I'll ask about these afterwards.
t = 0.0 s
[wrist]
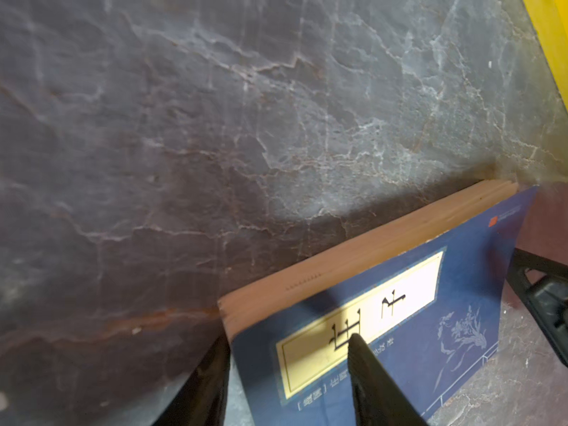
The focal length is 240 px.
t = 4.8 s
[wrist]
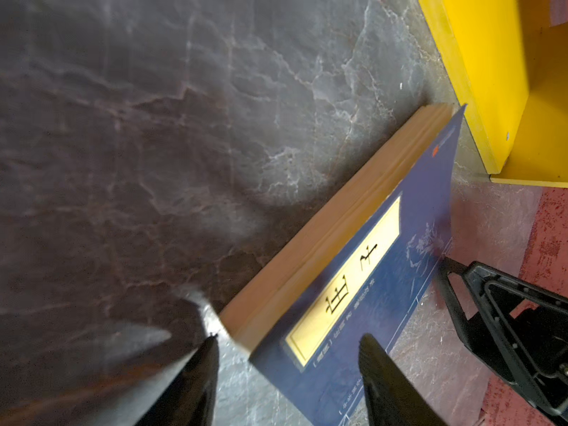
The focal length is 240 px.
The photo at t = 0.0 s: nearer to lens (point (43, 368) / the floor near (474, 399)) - Point (43, 368).
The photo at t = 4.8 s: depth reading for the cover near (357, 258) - 119 millimetres.
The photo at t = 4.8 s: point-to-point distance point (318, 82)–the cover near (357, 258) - 82 millimetres.
